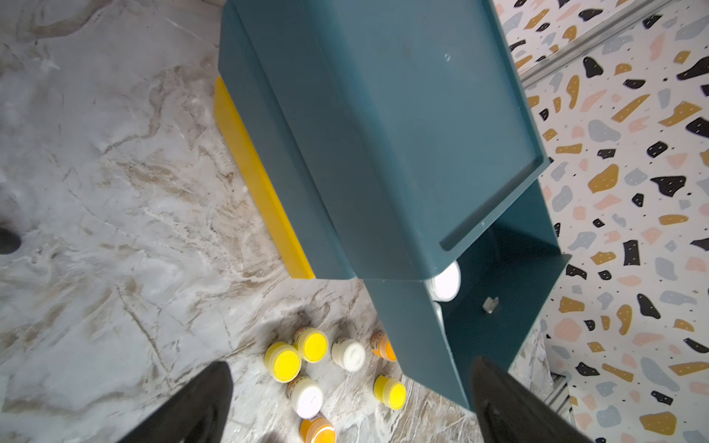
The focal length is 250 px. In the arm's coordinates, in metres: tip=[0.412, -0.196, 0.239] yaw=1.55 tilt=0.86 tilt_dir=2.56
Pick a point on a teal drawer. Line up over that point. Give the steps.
Teal drawer: at (499, 307)
Where the gripper would land: (246, 319)
Offset right in the picture ≈ 0.168 m
Offset up in the picture ≈ 0.016 m
Picture right, in the arm's axes = (cos(yaw), sin(yaw)) = (cos(1.55), sin(1.55)) = (0.021, 1.000)
Picture up, in the arm's axes = (-sin(yaw), cos(yaw)) = (-1.000, 0.021)
Move = offset right × picture right + offset up × picture up = 0.168 × (0.021, 1.000) + 0.016 × (-1.000, 0.021) = (-0.012, 0.168) m
New position = tip + move = (0.412, -0.196) + (-0.012, 0.168) = (0.400, -0.028) m
Length of the move = √((-0.012)² + 0.168²) = 0.168 m
Lined up before moving (within 0.02 m)? 0.168 ≥ 0.02, so no
